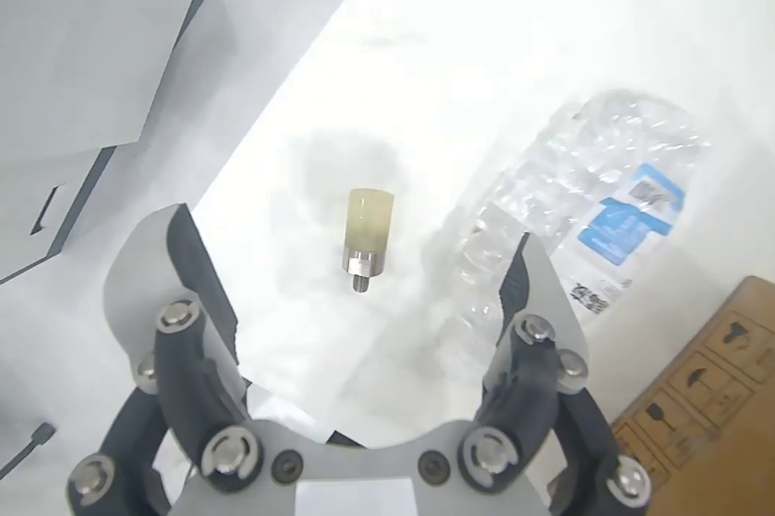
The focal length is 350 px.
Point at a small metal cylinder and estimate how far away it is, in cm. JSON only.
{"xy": [368, 206], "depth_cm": 18.7}
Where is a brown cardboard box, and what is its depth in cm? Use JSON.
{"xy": [732, 506], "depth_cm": 17.2}
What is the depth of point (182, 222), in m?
0.109
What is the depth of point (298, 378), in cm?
24.2
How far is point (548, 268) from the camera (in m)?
0.109
